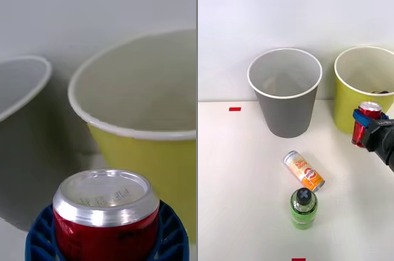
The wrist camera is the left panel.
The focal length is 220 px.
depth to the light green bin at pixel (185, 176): 16.7 centimetres.
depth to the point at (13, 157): 24.3 centimetres.
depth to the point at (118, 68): 28.6 centimetres.
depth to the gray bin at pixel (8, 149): 23.3 centimetres.
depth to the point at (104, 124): 16.1 centimetres.
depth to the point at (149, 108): 33.8 centimetres.
